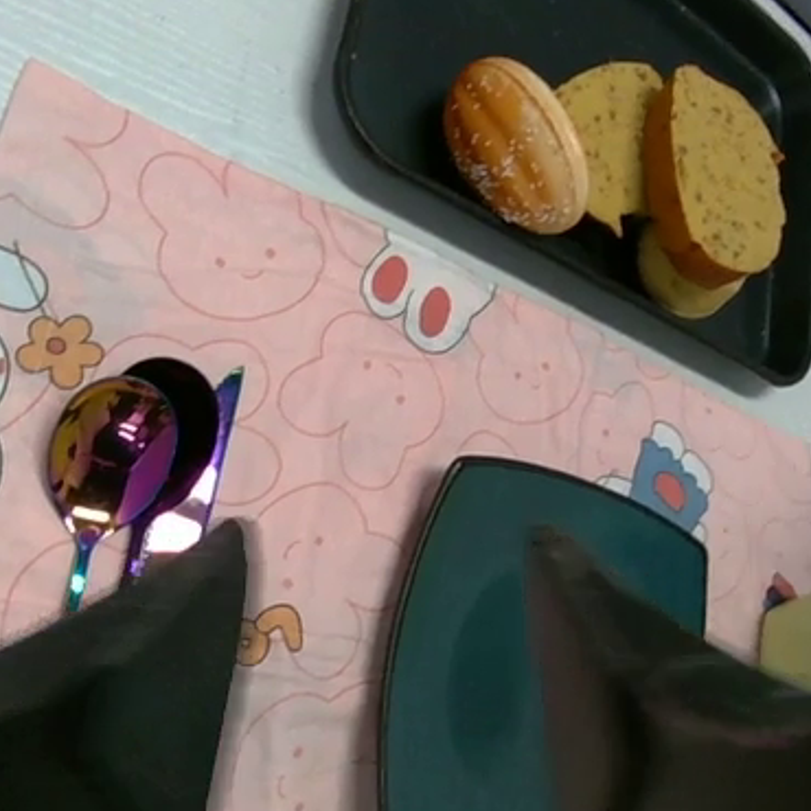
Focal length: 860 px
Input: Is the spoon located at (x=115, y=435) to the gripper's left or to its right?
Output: left
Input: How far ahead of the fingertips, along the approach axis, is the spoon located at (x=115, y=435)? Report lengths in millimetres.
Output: 96 mm
